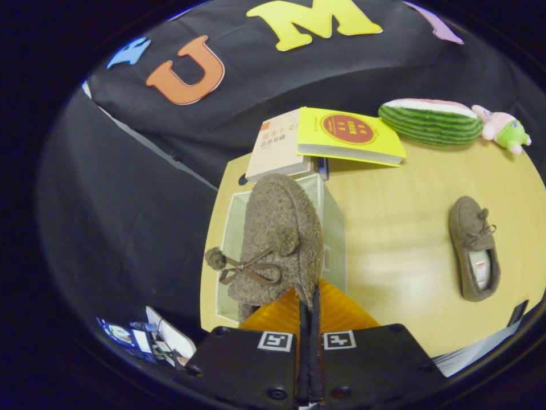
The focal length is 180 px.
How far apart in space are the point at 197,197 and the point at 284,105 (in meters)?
0.723

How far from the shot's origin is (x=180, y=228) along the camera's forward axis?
904mm

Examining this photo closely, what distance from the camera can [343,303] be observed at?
9.2cm

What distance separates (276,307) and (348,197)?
37.0cm

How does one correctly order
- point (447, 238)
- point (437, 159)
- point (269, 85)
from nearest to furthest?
1. point (447, 238)
2. point (437, 159)
3. point (269, 85)

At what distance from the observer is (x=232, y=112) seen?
0.628 m

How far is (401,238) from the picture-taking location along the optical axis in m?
0.296

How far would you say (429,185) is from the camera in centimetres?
30.5

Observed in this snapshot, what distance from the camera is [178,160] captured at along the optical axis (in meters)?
0.933

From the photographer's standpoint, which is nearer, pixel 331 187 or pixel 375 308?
pixel 375 308

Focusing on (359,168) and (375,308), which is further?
(359,168)

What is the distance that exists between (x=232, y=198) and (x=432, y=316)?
0.484 m

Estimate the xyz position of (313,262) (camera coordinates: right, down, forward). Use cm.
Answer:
(2.7, 4.7, 12.2)

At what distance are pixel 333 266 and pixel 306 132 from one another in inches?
12.50

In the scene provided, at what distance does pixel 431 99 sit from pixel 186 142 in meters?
1.101

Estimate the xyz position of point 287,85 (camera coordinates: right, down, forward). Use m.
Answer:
(0.024, -0.466, 0.496)

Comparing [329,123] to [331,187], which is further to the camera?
[331,187]

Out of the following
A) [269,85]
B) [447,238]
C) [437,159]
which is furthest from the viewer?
[269,85]

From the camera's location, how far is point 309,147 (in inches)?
14.30

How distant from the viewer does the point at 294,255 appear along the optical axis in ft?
0.402

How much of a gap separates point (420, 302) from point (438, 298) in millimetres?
41

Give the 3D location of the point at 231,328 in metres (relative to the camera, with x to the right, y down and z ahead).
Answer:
(-0.024, 0.068, 0.068)

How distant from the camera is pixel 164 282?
769mm
